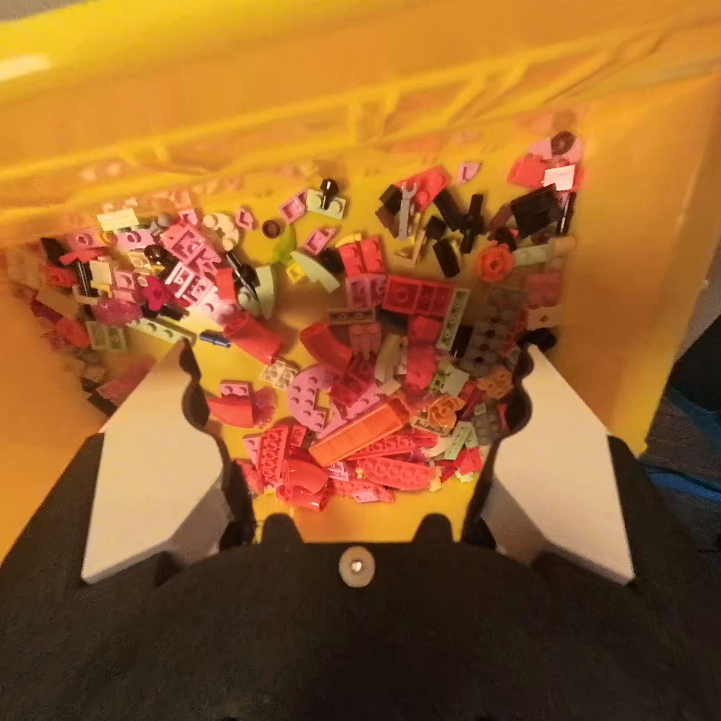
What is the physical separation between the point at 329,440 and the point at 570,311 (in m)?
0.143

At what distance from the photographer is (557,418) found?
0.085 metres

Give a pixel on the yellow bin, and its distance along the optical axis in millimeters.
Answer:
(273,97), 51 millimeters

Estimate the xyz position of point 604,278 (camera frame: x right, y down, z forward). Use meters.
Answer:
(0.099, -0.033, 0.123)

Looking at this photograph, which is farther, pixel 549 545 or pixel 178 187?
pixel 178 187

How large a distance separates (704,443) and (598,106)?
5.367 ft

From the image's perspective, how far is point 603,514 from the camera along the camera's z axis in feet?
0.203

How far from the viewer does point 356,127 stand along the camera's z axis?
0.068 meters

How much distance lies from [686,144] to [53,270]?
0.238 m

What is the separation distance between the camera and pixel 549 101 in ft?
0.245

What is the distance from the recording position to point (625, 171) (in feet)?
0.346

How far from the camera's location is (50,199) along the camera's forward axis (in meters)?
0.077

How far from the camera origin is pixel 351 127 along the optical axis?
0.224 feet

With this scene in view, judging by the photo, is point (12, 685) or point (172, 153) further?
point (172, 153)

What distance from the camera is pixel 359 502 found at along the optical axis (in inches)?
7.95

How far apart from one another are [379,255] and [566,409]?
3.70 inches

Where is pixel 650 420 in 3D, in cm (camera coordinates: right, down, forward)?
(12.3, 2.5, 12.8)

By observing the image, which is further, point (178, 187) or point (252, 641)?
point (178, 187)
